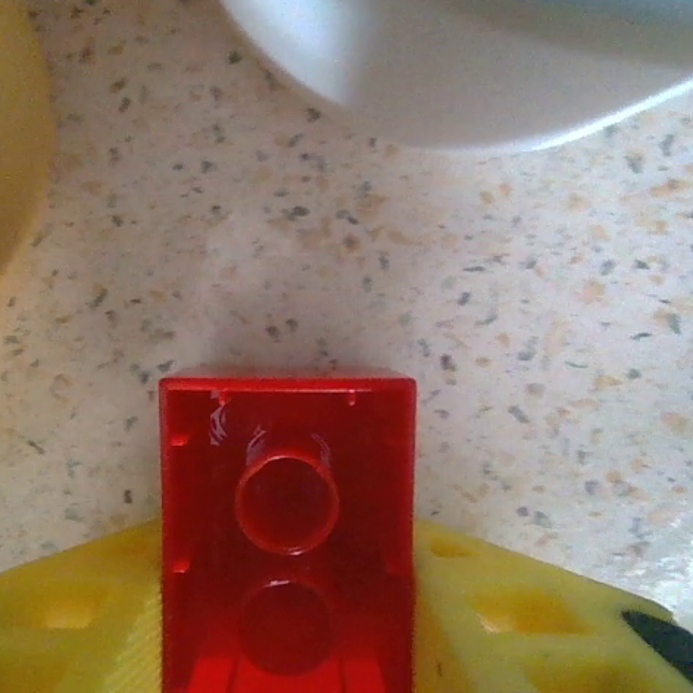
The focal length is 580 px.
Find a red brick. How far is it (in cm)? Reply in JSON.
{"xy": [289, 533], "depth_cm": 7.3}
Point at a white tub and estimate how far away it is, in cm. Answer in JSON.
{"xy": [473, 62], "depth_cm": 8.9}
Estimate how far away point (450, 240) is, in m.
0.092
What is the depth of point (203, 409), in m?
0.075
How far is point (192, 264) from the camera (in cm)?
9.3
